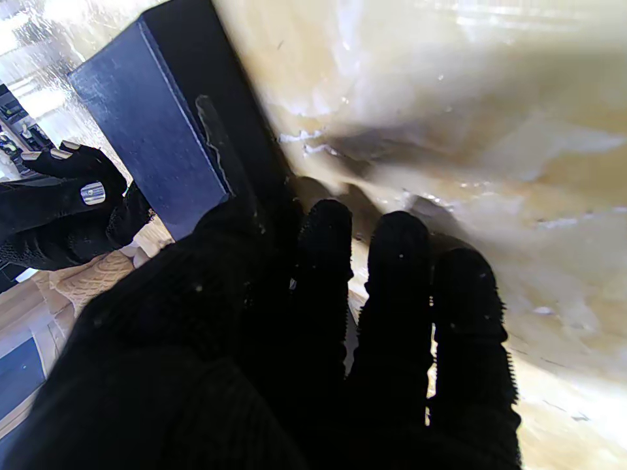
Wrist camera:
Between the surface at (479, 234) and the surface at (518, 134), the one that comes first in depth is the surface at (518, 134).
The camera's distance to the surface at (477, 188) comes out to 3.8 inches.
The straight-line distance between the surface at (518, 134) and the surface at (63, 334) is 37.9 inches.
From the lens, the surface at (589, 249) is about 3.4 inches away.
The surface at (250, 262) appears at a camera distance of 3.5 inches.
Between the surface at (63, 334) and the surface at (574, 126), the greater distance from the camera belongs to the surface at (63, 334).
